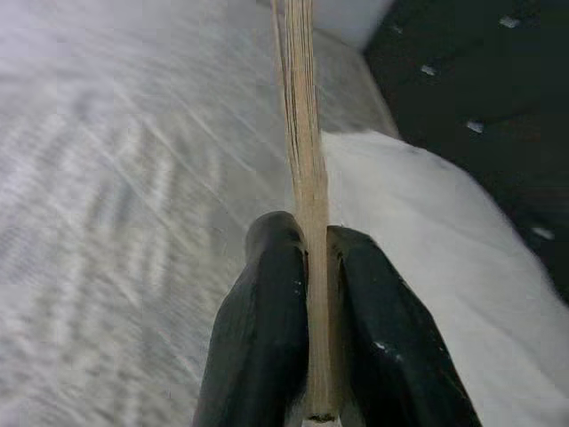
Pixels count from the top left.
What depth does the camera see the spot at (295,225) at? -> about 9.2cm
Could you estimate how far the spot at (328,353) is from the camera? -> about 8.0cm
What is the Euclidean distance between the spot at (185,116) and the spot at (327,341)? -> about 62.2cm
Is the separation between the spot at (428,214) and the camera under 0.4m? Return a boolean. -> false
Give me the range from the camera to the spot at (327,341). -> about 8.1cm
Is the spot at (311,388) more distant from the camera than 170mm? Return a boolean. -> false
